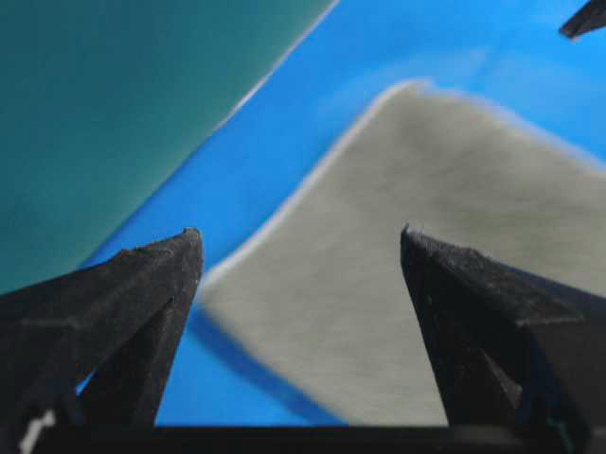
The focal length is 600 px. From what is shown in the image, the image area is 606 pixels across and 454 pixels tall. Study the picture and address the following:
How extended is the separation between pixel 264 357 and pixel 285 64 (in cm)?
24.0

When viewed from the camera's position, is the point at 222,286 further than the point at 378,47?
No

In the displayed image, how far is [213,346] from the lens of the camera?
0.326 meters

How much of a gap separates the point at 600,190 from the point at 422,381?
0.586 feet

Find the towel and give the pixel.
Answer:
(398, 285)

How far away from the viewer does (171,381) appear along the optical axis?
0.314 meters

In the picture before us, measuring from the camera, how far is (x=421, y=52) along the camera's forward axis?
0.474 m

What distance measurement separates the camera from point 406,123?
1.375ft

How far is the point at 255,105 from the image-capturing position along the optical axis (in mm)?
435

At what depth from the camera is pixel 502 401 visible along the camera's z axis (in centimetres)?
11.2

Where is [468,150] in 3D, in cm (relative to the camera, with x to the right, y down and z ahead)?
(11.8, -4.8, 40.3)

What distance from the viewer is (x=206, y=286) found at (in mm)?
344

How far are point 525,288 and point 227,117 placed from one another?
348 mm

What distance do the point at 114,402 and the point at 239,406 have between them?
19.8 centimetres

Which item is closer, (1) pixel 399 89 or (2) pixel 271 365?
(2) pixel 271 365

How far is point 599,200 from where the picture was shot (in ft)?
1.239

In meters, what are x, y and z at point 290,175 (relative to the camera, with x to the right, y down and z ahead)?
(-0.001, -0.032, 0.399)
